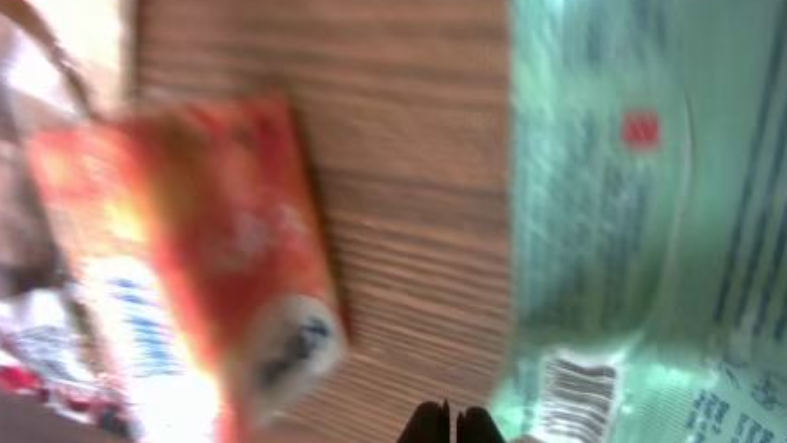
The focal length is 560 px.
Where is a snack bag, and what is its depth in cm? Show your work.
Location: (177, 189)
Opposite edges: (154, 115), (240, 439)
Size in the image = sqrt((240 - 154)^2 + (439 - 115)^2) = 335 px
Real size: about 7.1 cm
Distance = focal length * real size / size in the image = 560 * 7.1 / 335 = 11.9 cm
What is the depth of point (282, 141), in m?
0.139
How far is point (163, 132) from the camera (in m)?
0.112
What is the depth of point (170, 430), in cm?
12.1
